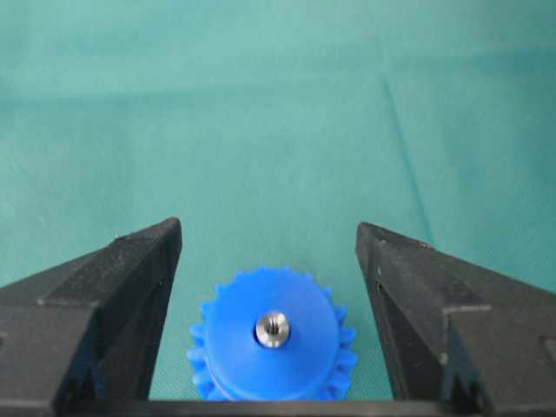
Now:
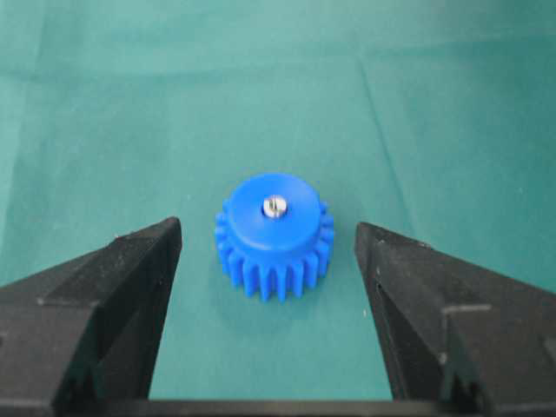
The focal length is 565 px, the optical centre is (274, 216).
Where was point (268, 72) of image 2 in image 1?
[265, 92]
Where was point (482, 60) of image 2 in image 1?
[541, 75]
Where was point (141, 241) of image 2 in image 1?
on the gripper
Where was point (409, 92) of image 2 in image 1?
[449, 120]
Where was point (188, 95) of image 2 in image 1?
[162, 124]
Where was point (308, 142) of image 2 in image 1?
[320, 190]
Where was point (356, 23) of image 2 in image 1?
[378, 24]
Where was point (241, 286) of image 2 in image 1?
hidden
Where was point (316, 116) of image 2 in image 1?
[329, 154]
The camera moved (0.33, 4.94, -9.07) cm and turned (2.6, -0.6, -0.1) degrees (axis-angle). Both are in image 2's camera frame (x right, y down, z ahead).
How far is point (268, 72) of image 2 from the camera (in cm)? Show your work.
Same point in image 1: (265, 92)
Lens distortion: small
With the camera's turn undone = (265, 92) rotated by (-2.6, 0.6, 0.1) degrees = (271, 119)
Shift in y = 119 - 72 = 47 px
Pixels from centre = 119 - 216 = -97 px
Depth = (focal length * move down - pixels from centre * move ahead) / shift = (565 * 4.94 - (-97) * (-9.07)) / 47 = (2791.1 - 879.79) / 47 = 1911.31 / 47 = 40.7 cm
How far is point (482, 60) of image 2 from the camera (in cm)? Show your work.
Same point in image 1: (541, 75)
Lens distortion: small
With the camera's turn undone = (541, 75) rotated by (-2.6, 0.6, 0.1) degrees = (546, 102)
Shift in x = 546 - 482 = 64 px
Pixels from centre = 546 - 274 = 272 px
Depth = (focal length * move right - pixels from centre * move ahead) / shift = (565 * 0.33 - 272 * (-9.07)) / 64 = (186.45 - (-2467.04)) / 64 = 2653.49 / 64 = 41.5 cm
